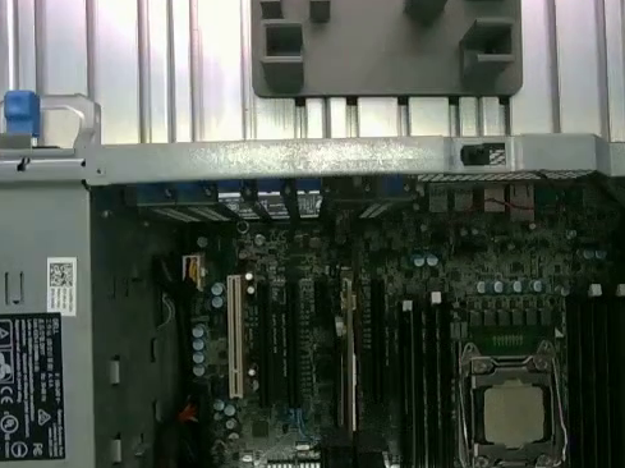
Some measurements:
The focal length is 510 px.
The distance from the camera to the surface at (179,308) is 35.5 centimeters.
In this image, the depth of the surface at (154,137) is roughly 39.2 centimeters.
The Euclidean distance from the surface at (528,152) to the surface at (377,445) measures 14.4 centimeters.
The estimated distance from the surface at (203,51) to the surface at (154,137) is 7.7 centimeters.
